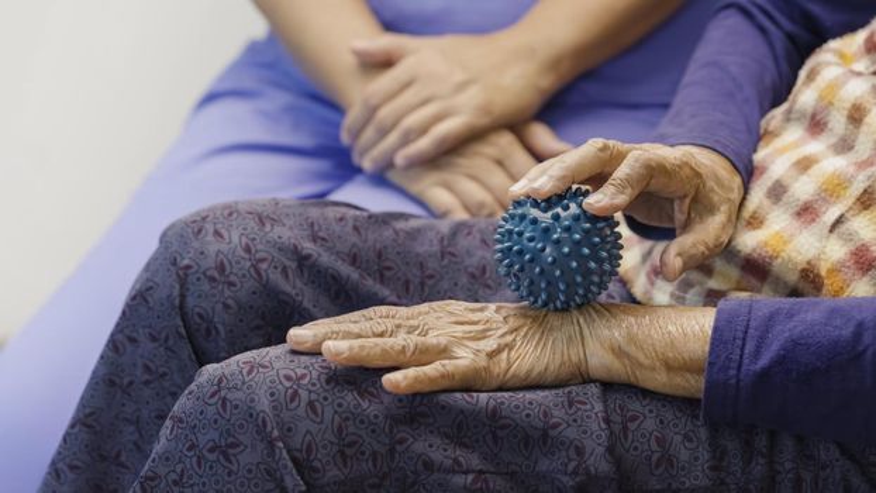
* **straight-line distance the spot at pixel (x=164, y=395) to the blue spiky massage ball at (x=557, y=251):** 0.28 m.
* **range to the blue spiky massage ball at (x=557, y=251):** 1.10 m.
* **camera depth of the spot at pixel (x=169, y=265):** 1.18 m.
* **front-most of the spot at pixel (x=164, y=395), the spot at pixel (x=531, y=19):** The spot at pixel (x=164, y=395).
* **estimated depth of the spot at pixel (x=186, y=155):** 1.54 m.
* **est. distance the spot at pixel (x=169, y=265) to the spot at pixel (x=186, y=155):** 0.37 m.
